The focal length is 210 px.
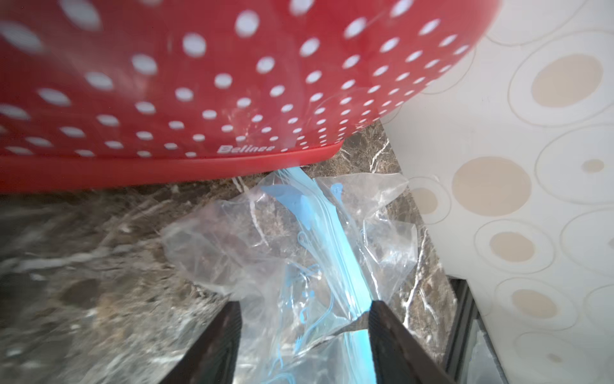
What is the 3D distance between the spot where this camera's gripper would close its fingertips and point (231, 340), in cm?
3.1

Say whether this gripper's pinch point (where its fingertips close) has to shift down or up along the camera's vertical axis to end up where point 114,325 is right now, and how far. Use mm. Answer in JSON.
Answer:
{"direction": "down", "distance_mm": 27}

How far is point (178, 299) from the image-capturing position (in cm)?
15.4

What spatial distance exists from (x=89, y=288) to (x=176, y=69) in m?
0.140

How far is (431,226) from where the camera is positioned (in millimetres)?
460

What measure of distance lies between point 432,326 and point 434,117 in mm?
330

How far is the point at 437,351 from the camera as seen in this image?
341 millimetres

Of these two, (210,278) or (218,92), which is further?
(210,278)

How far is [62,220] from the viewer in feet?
0.420

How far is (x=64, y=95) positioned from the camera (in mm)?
69

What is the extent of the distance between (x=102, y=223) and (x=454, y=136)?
469mm

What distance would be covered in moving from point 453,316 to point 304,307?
0.350 meters

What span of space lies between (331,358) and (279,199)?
156 mm

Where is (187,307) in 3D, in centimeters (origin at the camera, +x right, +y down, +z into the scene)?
(-8.5, 7.9, 15.6)

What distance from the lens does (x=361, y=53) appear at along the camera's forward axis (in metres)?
0.089

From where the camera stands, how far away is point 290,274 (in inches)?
8.31

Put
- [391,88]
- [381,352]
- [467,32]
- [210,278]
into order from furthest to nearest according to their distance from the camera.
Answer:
[210,278] → [391,88] → [467,32] → [381,352]

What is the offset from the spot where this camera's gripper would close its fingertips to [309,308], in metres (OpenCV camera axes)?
(0.005, 0.057, 0.117)

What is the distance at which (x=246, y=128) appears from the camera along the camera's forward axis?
0.400 feet

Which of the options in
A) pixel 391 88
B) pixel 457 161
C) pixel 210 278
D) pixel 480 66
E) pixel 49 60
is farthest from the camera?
pixel 457 161

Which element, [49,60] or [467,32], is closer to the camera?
[49,60]

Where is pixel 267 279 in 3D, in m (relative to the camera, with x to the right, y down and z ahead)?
(-0.033, 0.075, 0.196)

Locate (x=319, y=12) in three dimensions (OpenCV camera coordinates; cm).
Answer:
(0.5, -5.1, 6.5)

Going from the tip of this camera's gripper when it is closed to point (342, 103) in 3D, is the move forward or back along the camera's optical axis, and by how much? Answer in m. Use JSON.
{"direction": "forward", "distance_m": 0.032}

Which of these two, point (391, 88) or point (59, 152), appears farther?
point (391, 88)

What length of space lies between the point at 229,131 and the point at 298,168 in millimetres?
114

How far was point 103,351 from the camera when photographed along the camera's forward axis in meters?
0.127
